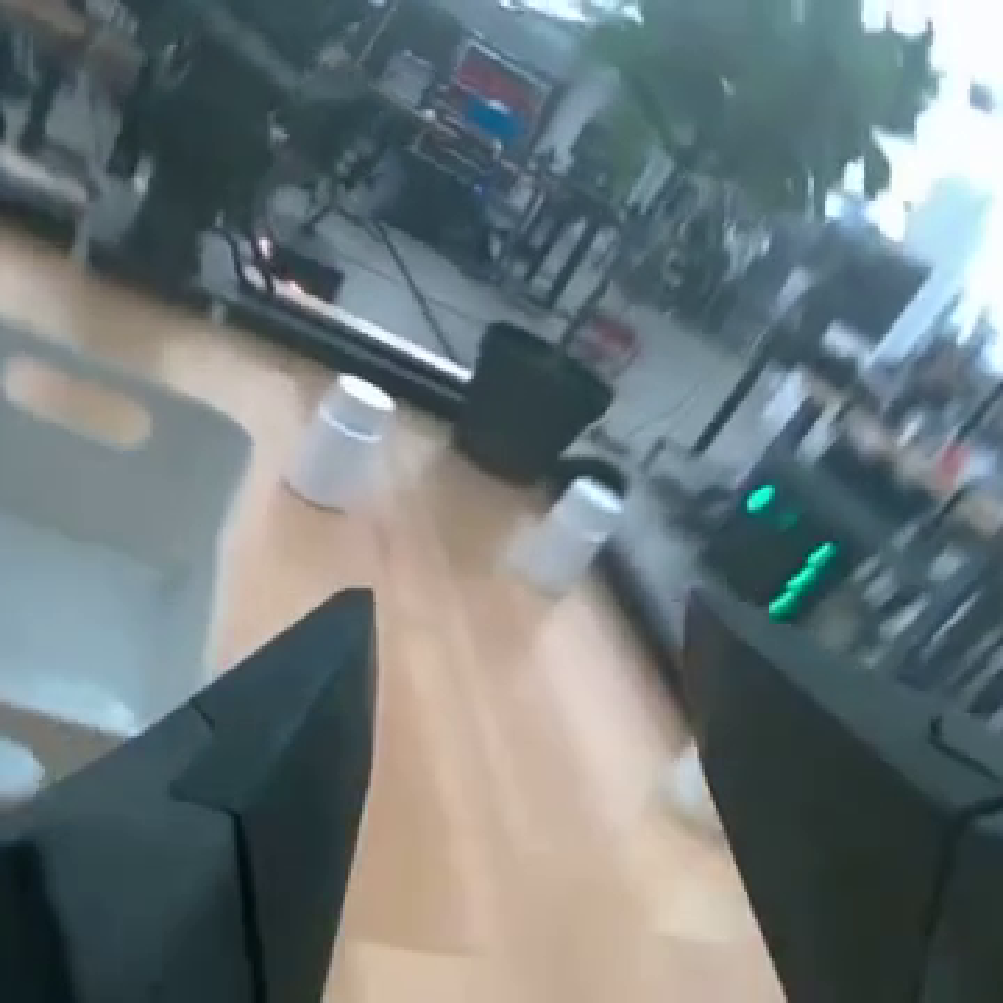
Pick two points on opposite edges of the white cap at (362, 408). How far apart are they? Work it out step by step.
True span ≈ 3.8 cm
Edges: (328, 391), (388, 421)
Span in the image = √((388 − 328)² + (421 − 391)²) = 67 px
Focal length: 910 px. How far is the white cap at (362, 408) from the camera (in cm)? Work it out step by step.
Distance from the camera = focal length × true span ÷ span in the image = 910 × 3.8 ÷ 67 = 51.6 cm
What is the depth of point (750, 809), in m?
0.084
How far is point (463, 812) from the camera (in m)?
0.373
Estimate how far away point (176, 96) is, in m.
0.631
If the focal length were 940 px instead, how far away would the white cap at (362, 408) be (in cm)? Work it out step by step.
Distance from the camera = focal length × true span ÷ span in the image = 940 × 3.8 ÷ 67 = 53.3 cm
